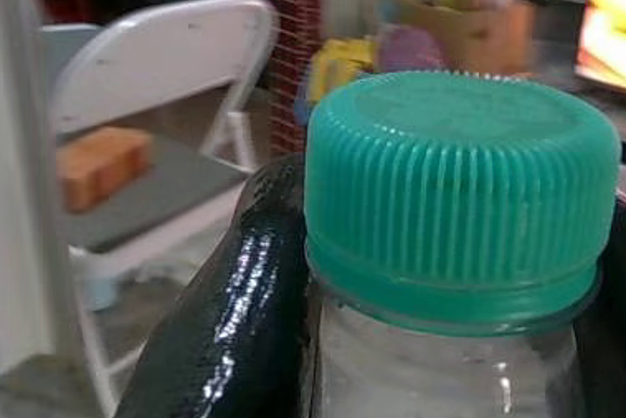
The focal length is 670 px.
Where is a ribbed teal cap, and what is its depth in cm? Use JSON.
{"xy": [460, 200], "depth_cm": 6.0}
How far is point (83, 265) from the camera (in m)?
0.955
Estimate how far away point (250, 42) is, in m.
1.110
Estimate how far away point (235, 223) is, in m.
0.078
